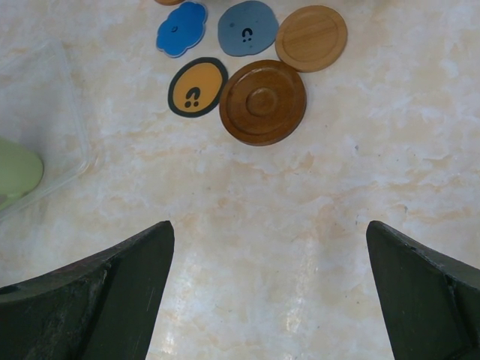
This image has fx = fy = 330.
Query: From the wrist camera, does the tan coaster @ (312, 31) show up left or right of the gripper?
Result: right
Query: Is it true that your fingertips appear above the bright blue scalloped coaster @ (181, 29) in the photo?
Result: no
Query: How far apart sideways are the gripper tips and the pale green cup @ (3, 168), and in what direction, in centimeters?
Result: 35 to the left
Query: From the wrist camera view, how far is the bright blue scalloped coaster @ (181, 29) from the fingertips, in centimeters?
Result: 41
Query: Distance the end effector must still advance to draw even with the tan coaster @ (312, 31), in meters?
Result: 0.32
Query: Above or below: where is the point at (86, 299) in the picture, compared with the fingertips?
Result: below
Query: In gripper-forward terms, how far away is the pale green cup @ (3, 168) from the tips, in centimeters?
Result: 20
